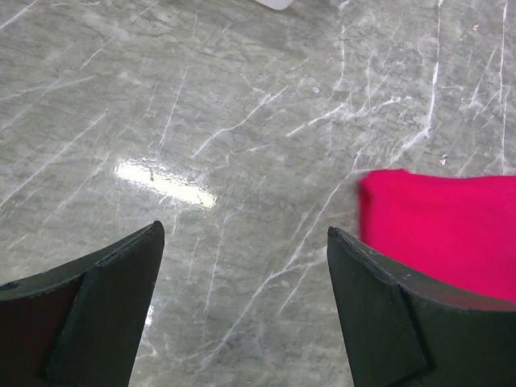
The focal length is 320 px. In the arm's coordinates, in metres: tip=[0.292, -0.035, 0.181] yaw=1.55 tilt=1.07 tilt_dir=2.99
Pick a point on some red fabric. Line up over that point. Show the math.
Red fabric: at (447, 227)
Spot straight below the gripper: (212, 241)
Gap right in the picture ≈ 0.261 m
Gap up in the picture ≈ 0.019 m
Picture right, in the arm's axes = (cos(yaw), sin(yaw)) = (cos(1.55), sin(1.55)) = (0.021, 1.000)
Picture up, in the arm's axes = (-sin(yaw), cos(yaw)) = (-1.000, 0.021)
Move = gap right × picture right + gap up × picture up = 0.261 × (0.021, 1.000) + 0.019 × (-1.000, 0.021) = (-0.014, 0.261) m
Target = tip + move = (0.292, -0.035) + (-0.014, 0.261) = (0.278, 0.226) m
Distance to move = √((-0.014)² + 0.261²) = 0.261 m
Lined up before moving (within 0.02 m)? 0.261 ≥ 0.02, so no
